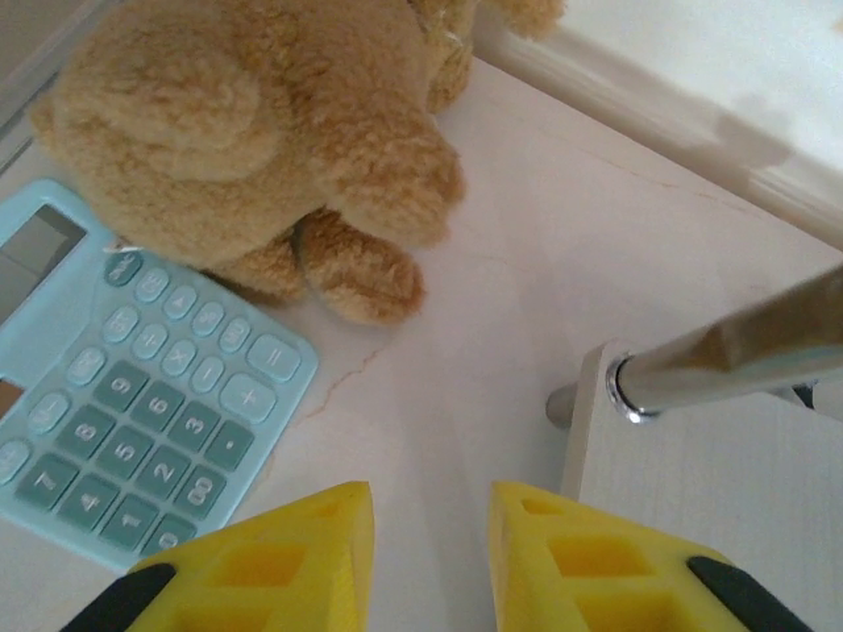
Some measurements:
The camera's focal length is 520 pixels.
Horizontal alignment with the brown plush bear at (264, 131) requires moving which way, left or right?
Answer: left
Vertical misalignment, gripper frame, to the brown plush bear at (264, 131): how much and which way?
Answer: up by 2.1 inches
Lateral shift needed to align the end effector with the light blue calculator at (119, 408)?
Answer: left by 5.1 inches
What is the depth gap between the gripper fingertips and the light blue calculator at (119, 408), along the approach direction only?
Answer: 4.2 inches
find the forward offset of the brown plush bear at (264, 131) from the fingertips along the approach axis
Answer: 4.1 inches
